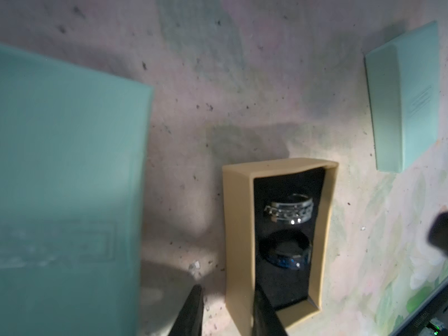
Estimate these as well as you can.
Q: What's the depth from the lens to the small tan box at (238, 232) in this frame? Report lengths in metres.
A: 0.083 metres.
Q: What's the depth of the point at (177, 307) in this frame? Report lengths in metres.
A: 0.089 metres.
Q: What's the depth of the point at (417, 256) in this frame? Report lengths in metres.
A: 0.203 metres.
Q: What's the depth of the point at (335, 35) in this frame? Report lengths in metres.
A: 0.110 metres.
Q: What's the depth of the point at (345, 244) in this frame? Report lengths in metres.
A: 0.142 metres.
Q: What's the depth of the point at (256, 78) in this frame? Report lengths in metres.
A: 0.092 metres.
